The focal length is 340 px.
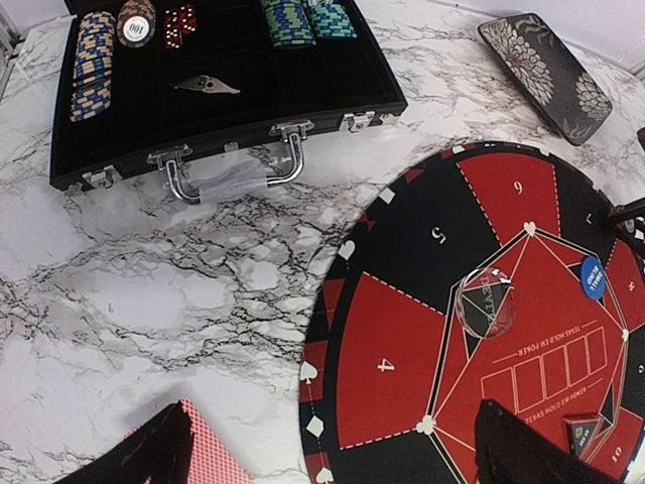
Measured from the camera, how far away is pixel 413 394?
0.790 ft

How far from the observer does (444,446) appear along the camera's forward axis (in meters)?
0.235

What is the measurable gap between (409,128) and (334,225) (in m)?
0.123

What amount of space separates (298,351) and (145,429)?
6.60 inches

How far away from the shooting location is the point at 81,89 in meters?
0.221

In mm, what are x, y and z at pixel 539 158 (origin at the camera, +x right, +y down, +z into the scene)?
(236, -100, 322)

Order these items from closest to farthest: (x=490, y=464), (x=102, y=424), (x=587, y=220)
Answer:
(x=490, y=464) < (x=102, y=424) < (x=587, y=220)

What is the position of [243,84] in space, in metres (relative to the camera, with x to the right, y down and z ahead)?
(-0.075, -0.145, 0.270)

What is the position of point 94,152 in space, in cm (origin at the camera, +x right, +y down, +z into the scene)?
(-17.8, -7.3, 20.9)

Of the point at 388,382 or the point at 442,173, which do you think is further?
the point at 442,173

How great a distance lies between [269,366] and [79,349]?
15.2 centimetres

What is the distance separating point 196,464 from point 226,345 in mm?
91

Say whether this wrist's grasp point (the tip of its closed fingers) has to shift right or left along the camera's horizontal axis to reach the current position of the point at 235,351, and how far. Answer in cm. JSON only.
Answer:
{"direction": "left", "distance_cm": 6.8}

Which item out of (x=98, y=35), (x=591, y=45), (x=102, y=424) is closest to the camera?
(x=102, y=424)

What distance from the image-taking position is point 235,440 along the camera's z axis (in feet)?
0.701

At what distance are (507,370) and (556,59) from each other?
44.5cm

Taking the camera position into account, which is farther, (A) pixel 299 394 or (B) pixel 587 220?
(B) pixel 587 220

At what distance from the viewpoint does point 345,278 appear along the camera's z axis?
0.253 meters

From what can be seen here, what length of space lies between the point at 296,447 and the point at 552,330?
0.257 meters

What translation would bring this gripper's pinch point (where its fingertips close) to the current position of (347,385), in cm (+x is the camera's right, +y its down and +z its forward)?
(1.2, 4.7, 14.2)

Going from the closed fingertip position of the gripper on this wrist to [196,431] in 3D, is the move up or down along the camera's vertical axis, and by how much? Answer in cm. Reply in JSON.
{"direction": "down", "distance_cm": 7.1}

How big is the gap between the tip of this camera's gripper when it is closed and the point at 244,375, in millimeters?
151

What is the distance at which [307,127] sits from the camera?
25.3cm

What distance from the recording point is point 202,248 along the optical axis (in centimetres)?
24.2

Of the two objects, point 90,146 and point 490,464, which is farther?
point 90,146

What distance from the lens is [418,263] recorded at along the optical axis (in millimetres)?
266

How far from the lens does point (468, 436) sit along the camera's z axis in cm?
24.0
